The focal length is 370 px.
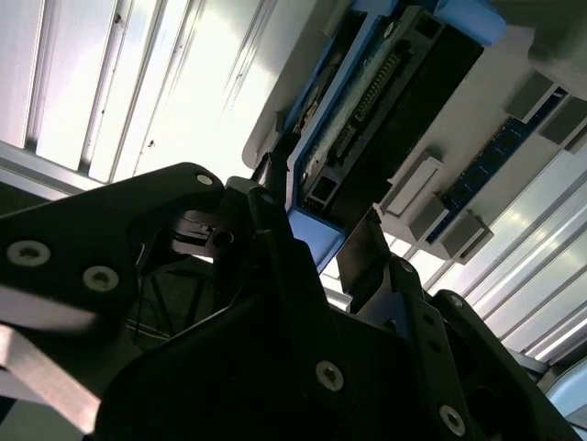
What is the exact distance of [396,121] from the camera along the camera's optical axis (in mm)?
109

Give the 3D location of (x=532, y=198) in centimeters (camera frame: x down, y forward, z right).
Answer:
(-1.7, 30.2, 20.1)

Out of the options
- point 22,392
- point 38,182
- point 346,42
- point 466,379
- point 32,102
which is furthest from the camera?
point 38,182

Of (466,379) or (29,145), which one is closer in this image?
(466,379)

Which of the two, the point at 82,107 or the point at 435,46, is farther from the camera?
the point at 82,107

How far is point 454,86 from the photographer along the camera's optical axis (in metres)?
0.103

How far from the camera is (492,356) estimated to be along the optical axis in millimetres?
96

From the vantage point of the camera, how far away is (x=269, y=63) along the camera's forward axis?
0.245 meters

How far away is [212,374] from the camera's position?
2.50 inches

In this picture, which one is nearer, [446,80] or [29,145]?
[446,80]

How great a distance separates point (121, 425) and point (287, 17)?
9.43 inches

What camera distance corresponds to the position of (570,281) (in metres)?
0.349

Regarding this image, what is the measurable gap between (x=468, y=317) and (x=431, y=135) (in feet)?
0.605

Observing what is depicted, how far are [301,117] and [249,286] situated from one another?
12.5cm

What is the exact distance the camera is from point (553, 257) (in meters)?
0.334

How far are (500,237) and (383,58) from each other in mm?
275

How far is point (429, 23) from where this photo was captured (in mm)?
96

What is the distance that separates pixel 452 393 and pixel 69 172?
0.996 ft

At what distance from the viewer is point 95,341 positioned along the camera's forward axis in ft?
0.202

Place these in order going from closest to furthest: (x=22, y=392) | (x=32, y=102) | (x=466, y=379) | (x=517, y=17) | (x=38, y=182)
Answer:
(x=22, y=392) < (x=466, y=379) < (x=517, y=17) < (x=32, y=102) < (x=38, y=182)

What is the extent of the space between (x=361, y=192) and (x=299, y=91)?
5.97 inches

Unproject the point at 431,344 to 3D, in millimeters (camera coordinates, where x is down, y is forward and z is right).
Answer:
(30, 85, 33)

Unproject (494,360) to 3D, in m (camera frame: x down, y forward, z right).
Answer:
(0.037, 0.095, 0.054)
